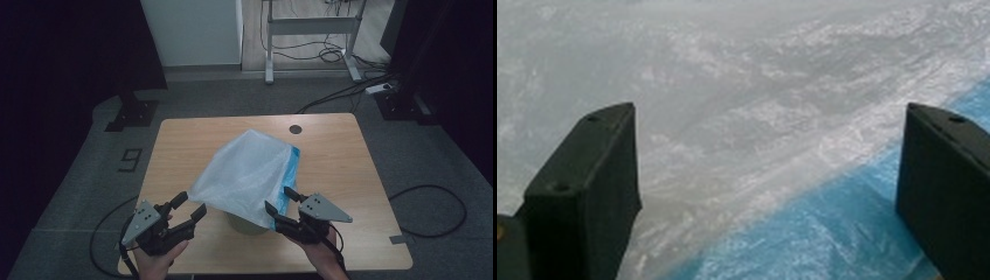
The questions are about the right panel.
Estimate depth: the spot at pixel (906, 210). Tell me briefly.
Seen from the camera, the spot at pixel (906, 210) lies at a depth of 10.1 centimetres.
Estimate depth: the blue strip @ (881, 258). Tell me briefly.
Seen from the camera, the blue strip @ (881, 258) lies at a depth of 10.0 centimetres.
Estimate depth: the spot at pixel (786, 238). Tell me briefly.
Seen from the camera, the spot at pixel (786, 238) lies at a depth of 10.2 centimetres.
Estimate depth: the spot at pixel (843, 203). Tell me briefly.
Seen from the camera, the spot at pixel (843, 203) lies at a depth of 11.0 centimetres.
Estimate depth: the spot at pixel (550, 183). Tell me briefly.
Seen from the camera, the spot at pixel (550, 183) lies at a depth of 7.1 centimetres.
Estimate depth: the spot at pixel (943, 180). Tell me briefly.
Seen from the camera, the spot at pixel (943, 180) lies at a depth of 8.7 centimetres.
